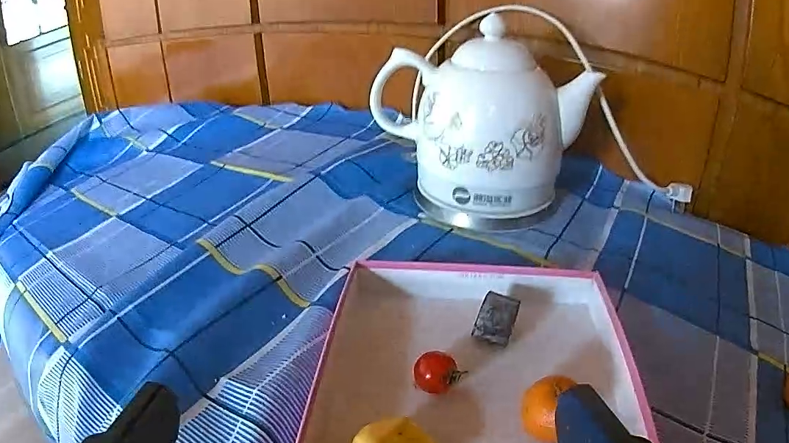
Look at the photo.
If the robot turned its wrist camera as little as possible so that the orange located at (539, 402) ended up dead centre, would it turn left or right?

right

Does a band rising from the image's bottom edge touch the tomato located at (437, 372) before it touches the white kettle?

yes

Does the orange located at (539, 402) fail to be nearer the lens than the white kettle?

no

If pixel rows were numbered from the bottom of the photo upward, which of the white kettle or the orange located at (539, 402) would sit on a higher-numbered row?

the white kettle

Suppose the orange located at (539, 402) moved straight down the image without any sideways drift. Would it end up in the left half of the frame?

no

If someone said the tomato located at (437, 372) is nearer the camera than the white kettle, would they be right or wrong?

right

